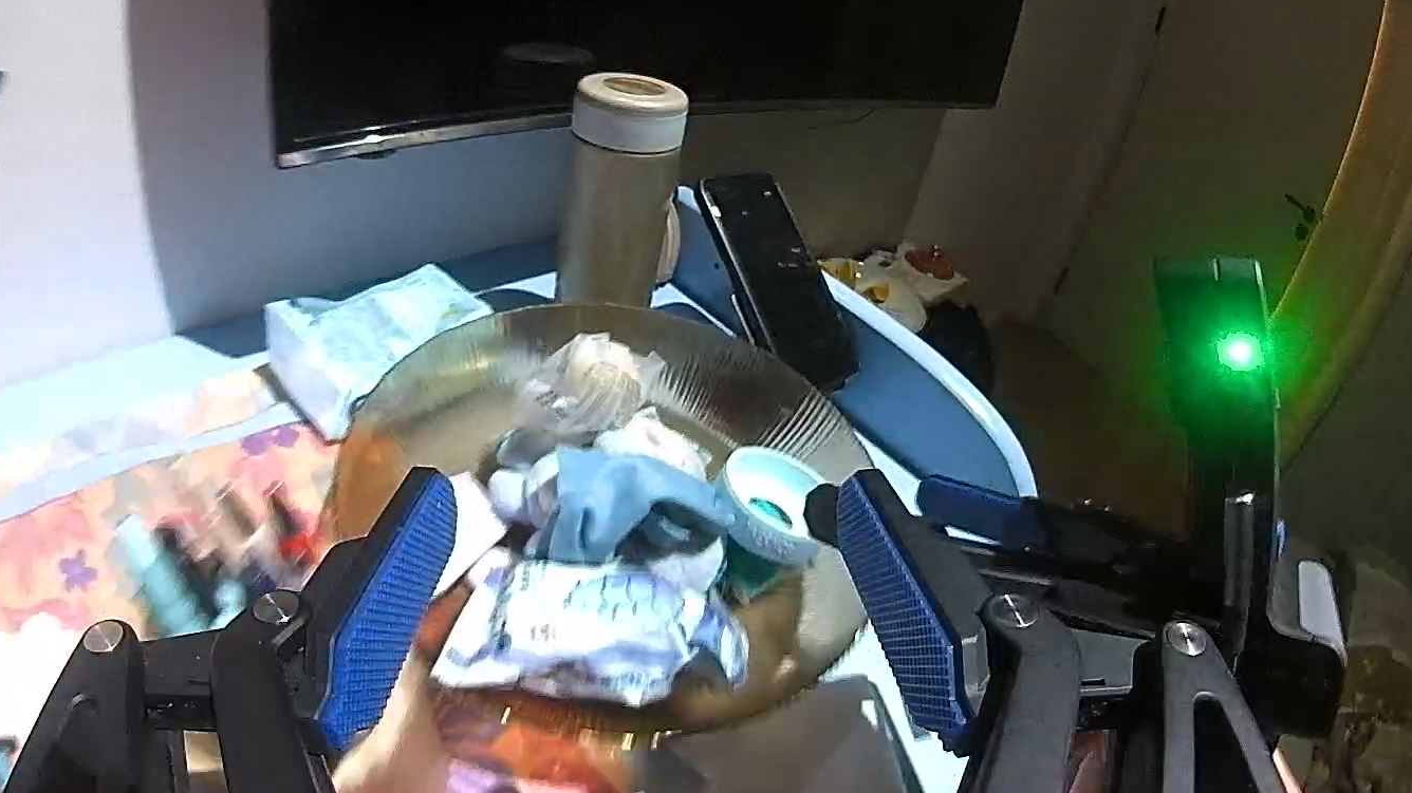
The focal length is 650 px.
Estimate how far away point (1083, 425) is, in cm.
176.8
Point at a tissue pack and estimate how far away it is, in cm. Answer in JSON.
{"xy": [363, 342], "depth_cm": 35.4}
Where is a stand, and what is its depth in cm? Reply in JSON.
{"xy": [775, 268], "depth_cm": 42.8}
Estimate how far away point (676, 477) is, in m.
0.279
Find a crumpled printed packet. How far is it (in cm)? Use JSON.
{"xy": [584, 621], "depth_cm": 24.0}
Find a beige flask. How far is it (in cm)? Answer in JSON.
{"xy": [621, 194], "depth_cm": 39.0}
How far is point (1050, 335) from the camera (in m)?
2.195
